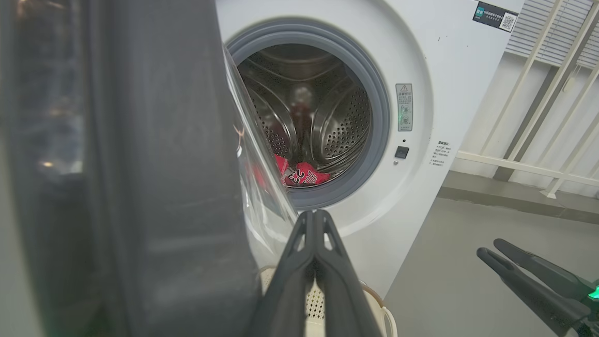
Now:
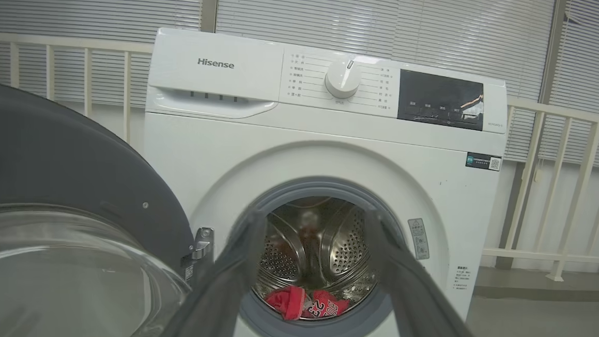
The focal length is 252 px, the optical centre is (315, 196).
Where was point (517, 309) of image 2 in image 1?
[500, 216]
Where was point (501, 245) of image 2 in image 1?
[506, 155]
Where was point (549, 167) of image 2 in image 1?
[584, 76]
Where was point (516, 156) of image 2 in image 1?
[552, 58]
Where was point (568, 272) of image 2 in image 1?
[563, 192]
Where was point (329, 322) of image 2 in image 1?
[308, 190]
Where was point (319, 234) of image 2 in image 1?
[312, 114]
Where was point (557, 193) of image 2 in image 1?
[583, 107]
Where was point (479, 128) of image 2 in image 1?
out of view
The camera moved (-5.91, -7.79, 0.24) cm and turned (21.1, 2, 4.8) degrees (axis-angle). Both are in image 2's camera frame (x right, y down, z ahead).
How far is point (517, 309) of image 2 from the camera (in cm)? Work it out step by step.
In image 1: (500, 216)
Lens distortion: too large to triangulate
Depth by eye ~ 130.9 cm
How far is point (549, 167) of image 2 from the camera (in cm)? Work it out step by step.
In image 1: (584, 76)
Lens distortion: too large to triangulate
Depth by eye ~ 145.6 cm
